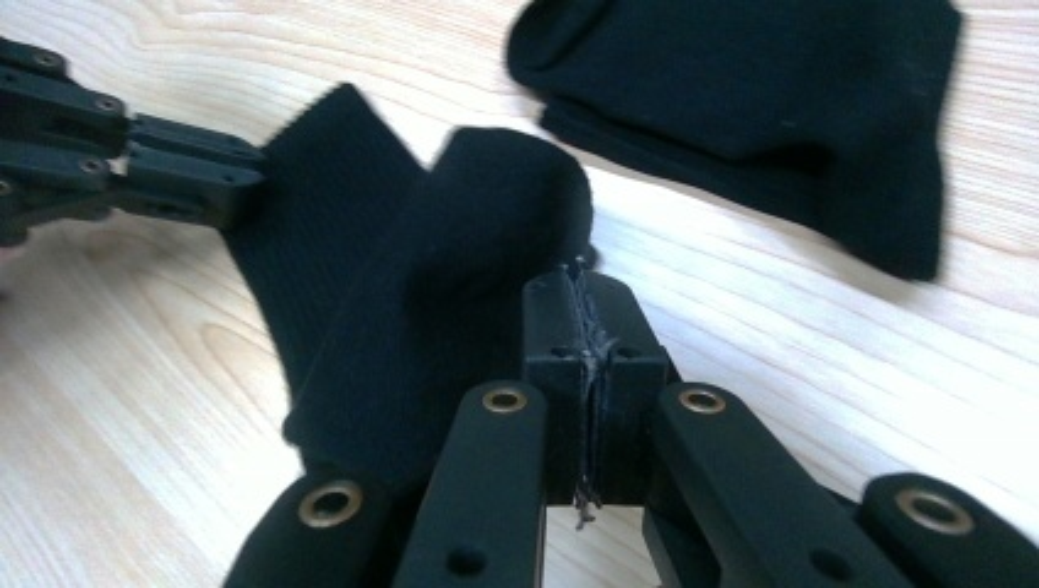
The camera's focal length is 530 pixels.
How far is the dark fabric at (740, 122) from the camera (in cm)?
14.7
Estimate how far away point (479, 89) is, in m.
0.202
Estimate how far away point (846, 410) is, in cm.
12.4
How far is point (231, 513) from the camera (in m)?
0.150
